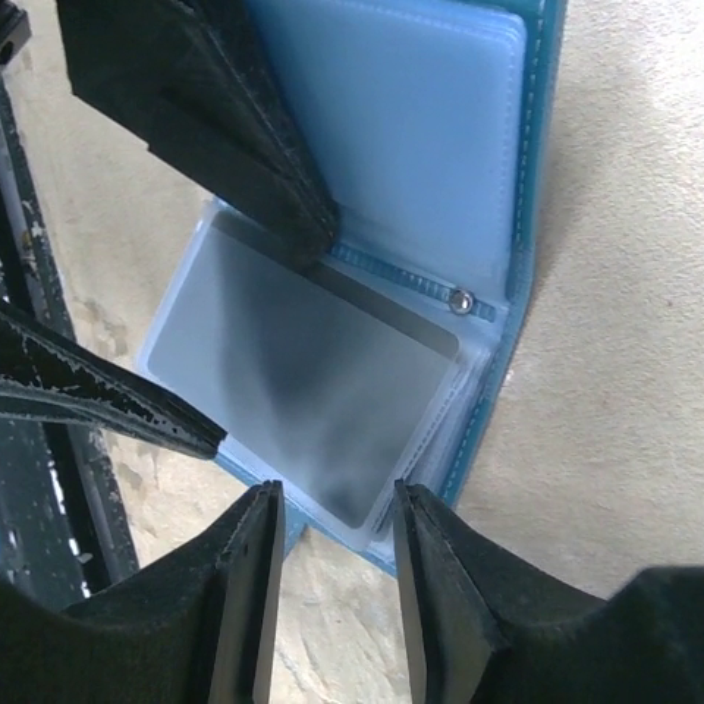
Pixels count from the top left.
how far forward must the claw go to be level with the dark blue card holder at 338,358
Measure in mm. Format: JSON
Answer: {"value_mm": 38}
gripper axis vs the dark blue card holder at 338,358: inside 30 mm? Format: JSON
Answer: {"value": true}
